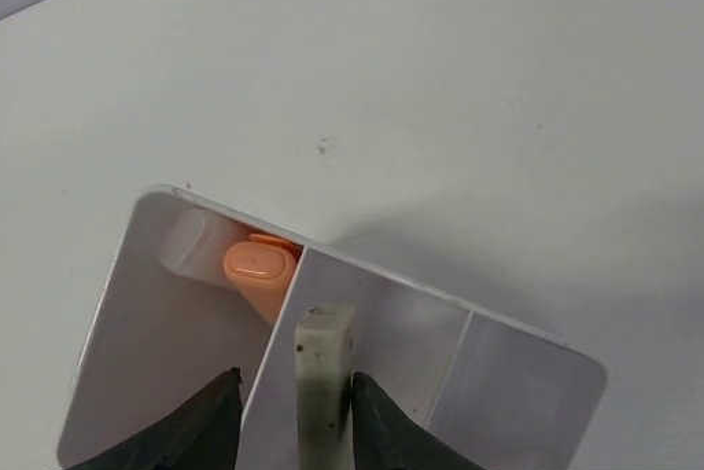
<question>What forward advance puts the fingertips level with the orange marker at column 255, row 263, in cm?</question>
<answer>About 3.7 cm, forward only.</answer>
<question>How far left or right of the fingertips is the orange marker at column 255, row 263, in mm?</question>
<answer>My estimate is 13 mm to the left.</answer>
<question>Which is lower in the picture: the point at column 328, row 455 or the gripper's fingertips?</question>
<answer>In the picture, the point at column 328, row 455 appears lower than the gripper's fingertips.</answer>
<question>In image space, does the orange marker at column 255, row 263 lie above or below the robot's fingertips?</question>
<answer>In the picture, the orange marker at column 255, row 263 is above the robot's fingertips.</answer>
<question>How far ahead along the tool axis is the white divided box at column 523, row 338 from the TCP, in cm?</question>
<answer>Estimated 2.4 cm.</answer>
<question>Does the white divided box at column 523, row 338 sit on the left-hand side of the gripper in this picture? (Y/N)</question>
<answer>N</answer>
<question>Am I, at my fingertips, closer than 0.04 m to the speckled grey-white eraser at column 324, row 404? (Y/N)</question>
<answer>Y</answer>
